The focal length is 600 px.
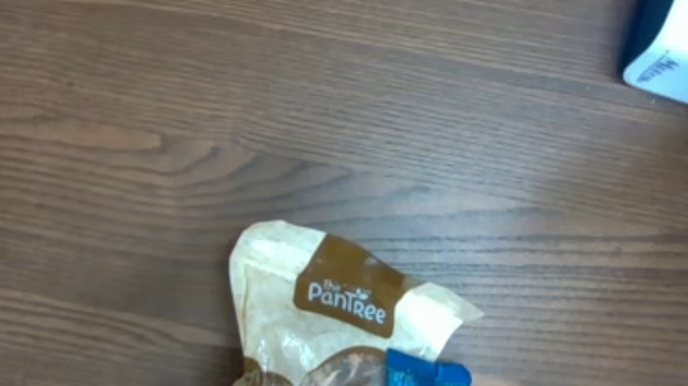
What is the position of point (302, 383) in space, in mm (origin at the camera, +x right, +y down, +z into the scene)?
(-24, 112, 346)

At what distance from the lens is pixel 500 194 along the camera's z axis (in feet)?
1.379

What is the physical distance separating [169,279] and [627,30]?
0.368m

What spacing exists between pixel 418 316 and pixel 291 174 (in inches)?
5.08

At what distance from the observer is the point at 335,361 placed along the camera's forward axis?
0.359 metres

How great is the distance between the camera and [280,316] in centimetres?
35.2

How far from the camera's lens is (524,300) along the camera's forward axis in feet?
1.350

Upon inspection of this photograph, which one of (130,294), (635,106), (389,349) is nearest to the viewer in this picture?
(389,349)

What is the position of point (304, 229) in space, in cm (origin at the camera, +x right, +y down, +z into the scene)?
(-2.6, 2.5, 39.0)

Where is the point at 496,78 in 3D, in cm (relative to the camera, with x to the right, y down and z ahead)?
(10.7, -8.0, 43.1)

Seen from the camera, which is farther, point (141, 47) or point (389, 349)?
point (141, 47)

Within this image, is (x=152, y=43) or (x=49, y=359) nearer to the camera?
(x=49, y=359)

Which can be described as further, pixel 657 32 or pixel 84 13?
pixel 84 13

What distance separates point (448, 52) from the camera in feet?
1.417

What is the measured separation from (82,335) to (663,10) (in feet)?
1.424

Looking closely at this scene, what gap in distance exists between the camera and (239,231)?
1.345 ft

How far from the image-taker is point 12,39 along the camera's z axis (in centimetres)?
42.0

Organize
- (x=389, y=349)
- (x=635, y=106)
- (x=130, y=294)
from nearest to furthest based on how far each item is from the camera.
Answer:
1. (x=389, y=349)
2. (x=130, y=294)
3. (x=635, y=106)

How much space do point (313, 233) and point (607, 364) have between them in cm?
22.2

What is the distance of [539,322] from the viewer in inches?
16.14

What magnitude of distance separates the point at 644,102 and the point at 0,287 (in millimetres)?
465

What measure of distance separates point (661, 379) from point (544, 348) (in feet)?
0.276

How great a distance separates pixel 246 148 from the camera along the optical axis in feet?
1.368
